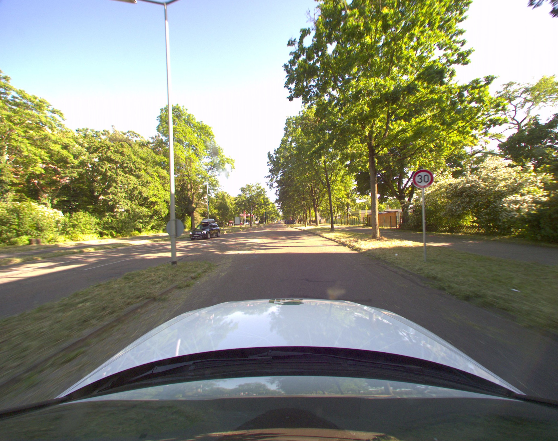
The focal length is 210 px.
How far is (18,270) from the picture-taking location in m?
8.22

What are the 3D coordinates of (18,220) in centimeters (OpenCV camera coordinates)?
(-2372, 12, 1874)

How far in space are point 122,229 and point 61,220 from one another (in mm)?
5122

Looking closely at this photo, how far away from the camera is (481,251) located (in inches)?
306

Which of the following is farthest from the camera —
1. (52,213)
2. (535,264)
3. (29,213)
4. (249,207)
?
(249,207)

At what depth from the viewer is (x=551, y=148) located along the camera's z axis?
68.1 ft

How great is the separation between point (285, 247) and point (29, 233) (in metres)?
22.7

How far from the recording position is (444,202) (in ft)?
50.0

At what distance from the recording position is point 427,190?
640 inches

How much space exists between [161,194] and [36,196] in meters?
13.0

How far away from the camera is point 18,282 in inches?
243

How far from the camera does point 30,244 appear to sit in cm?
1619

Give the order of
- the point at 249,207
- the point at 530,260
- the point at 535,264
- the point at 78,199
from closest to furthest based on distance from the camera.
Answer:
1. the point at 535,264
2. the point at 530,260
3. the point at 78,199
4. the point at 249,207

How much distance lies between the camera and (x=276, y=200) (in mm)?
41224

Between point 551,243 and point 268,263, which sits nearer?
point 268,263

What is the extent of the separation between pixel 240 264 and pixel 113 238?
981 inches

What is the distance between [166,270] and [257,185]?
59624 millimetres

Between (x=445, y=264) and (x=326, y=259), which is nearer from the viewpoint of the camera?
(x=445, y=264)

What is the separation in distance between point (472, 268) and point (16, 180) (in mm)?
38646

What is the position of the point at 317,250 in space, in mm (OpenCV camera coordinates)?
(1742, 1542, 10558)

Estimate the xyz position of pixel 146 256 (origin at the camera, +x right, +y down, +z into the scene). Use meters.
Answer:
(-6.76, 1.83, 10.32)

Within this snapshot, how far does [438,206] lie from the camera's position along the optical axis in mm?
15767

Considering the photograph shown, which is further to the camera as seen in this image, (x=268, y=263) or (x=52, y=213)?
(x=52, y=213)
